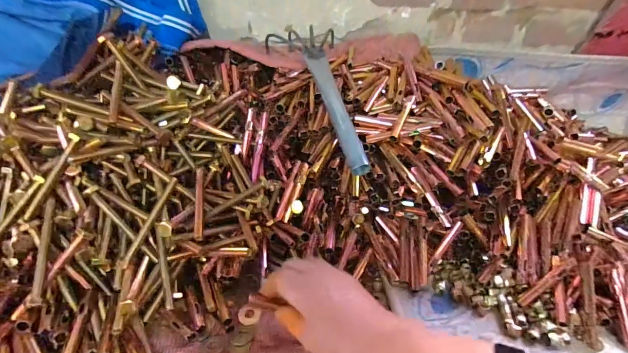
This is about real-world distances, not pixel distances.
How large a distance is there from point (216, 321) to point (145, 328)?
0.07 meters

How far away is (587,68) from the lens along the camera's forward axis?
610 mm

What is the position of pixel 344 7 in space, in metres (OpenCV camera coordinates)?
(0.055, -0.301, 0.591)

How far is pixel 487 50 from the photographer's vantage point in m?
0.61

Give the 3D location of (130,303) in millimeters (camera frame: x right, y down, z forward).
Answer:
(-176, 122, 319)

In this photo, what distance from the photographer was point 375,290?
15.85 inches

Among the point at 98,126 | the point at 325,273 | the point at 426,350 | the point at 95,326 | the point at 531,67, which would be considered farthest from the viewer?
the point at 531,67

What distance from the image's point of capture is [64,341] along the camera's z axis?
12.10 inches

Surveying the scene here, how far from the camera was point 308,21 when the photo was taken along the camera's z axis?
59.0 centimetres

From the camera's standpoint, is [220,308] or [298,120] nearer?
[220,308]

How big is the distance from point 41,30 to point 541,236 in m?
0.70

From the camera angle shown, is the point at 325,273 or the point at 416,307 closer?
the point at 325,273

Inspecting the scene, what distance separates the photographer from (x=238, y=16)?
574 millimetres

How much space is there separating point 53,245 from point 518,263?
51.6 cm

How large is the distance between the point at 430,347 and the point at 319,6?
541 mm

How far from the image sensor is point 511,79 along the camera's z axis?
0.63 meters

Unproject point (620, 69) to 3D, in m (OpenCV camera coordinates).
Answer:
(0.564, -0.197, 0.613)

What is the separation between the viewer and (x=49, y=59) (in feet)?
1.49

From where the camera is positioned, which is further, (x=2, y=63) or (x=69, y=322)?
(x=2, y=63)

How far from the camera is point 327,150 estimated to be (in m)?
0.44

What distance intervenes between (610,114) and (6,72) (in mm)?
1041

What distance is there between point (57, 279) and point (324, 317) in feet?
0.92

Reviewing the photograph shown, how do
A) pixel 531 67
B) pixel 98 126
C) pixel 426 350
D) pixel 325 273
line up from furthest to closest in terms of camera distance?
pixel 531 67, pixel 98 126, pixel 325 273, pixel 426 350
